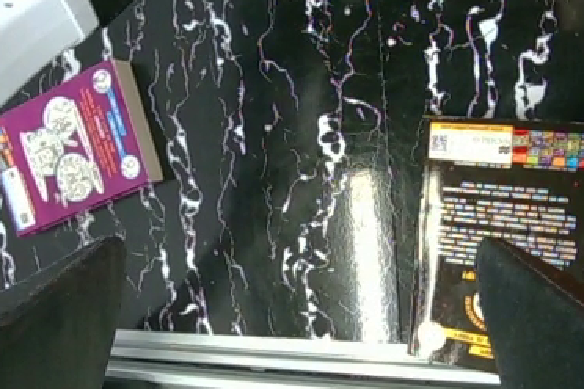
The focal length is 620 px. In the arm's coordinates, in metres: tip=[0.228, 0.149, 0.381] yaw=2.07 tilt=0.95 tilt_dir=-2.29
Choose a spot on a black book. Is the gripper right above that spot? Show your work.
Black book: pixel (514, 182)
Going straight down, the gripper lands at: (508, 199)
Error right in the picture ≈ 0.004 m
Error up in the picture ≈ 0.012 m
Picture right, in the arm's axes = (cos(yaw), sin(yaw)) = (cos(2.07), sin(2.07)) = (-0.479, 0.878)
Picture up, in the arm's axes = (-sin(yaw), cos(yaw)) = (-0.878, -0.479)
Move = error right × picture right + error up × picture up = 0.004 × (-0.479, 0.878) + 0.012 × (-0.878, -0.479) = (-0.012, -0.002) m
Goal = tip + move = (0.228, 0.149) + (-0.012, -0.002) = (0.216, 0.147) m
Distance to move = √((-0.012)² + (-0.002)²) = 0.012 m
Lined up (within 0.02 m)? 0.012 < 0.02, so yes
